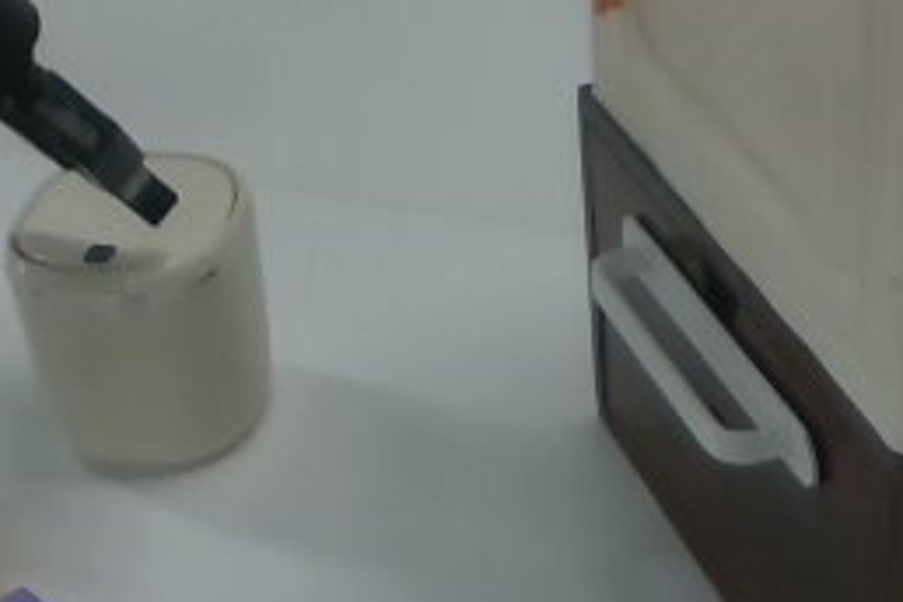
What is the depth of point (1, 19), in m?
1.007
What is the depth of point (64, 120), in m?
1.022
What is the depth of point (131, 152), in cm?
105.2
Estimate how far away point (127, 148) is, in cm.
104.6
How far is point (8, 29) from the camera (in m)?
1.009
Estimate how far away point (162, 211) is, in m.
1.102
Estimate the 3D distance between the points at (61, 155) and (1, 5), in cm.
8.8
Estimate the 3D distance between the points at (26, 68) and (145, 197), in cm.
11.0
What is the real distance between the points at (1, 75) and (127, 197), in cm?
11.5
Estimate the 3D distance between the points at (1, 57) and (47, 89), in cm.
2.8
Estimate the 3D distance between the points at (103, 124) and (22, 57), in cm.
5.0
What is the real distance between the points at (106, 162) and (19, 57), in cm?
6.7
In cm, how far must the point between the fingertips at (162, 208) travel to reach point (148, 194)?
2.4
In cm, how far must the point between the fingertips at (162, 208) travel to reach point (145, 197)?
2.5
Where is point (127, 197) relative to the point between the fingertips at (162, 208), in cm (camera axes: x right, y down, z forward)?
-1.7, -0.5, -2.0
